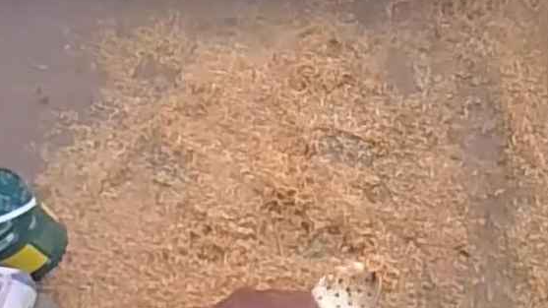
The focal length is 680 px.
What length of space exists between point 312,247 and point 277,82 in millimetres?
455

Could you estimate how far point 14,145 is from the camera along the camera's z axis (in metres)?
1.773

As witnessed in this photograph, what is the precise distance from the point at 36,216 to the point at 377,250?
2.361 feet

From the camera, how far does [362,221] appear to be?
1.481m

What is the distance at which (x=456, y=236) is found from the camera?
1442 mm

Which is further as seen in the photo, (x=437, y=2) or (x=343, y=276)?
(x=437, y=2)

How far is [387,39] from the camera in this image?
1.738 metres

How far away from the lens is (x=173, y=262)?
152.9 centimetres

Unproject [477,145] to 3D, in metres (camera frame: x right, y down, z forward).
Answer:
(0.475, -0.020, 1.544)

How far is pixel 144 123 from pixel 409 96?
66.8cm

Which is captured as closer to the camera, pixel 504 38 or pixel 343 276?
pixel 343 276

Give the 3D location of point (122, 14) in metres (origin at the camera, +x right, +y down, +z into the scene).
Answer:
(-0.421, -0.391, 1.927)

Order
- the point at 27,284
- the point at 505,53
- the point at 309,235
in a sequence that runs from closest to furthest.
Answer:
1. the point at 27,284
2. the point at 309,235
3. the point at 505,53

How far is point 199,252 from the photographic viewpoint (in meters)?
1.522

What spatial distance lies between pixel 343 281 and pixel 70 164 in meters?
0.835

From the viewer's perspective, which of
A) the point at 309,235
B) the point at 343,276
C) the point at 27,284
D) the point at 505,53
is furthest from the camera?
the point at 505,53

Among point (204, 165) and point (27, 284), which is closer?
point (27, 284)

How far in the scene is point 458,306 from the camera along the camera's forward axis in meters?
1.369

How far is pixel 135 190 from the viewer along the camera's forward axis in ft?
5.399

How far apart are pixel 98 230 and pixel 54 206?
13.2cm

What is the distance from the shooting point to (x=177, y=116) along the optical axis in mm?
1729

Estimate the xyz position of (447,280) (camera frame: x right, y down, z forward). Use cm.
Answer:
(36.2, 26.6, 140.1)

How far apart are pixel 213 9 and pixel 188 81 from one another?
246 mm
